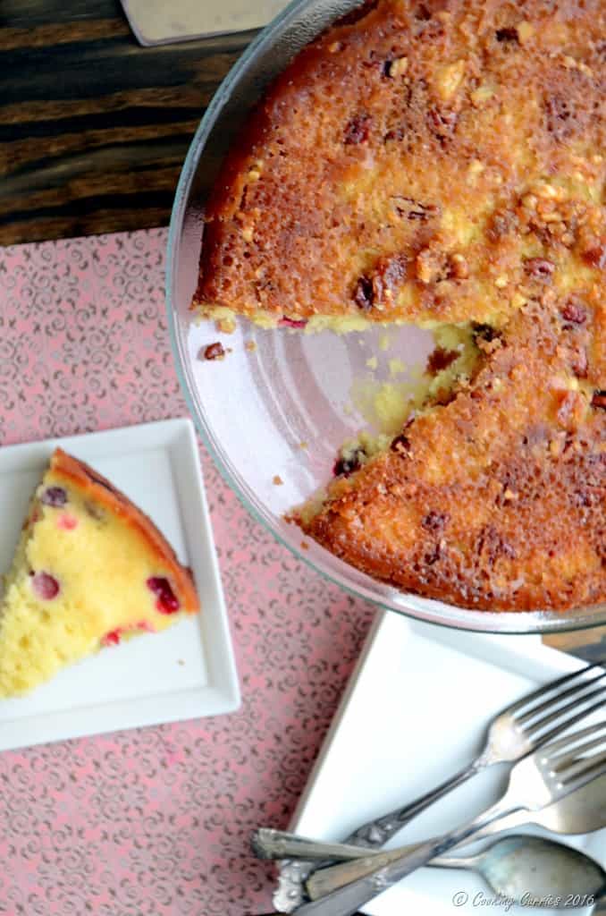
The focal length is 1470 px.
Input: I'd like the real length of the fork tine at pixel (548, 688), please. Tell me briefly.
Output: The physical length of the fork tine at pixel (548, 688) comes to roughly 1.7 inches.
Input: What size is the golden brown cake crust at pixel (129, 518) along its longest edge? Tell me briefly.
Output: The length of the golden brown cake crust at pixel (129, 518) is about 3.5 inches.
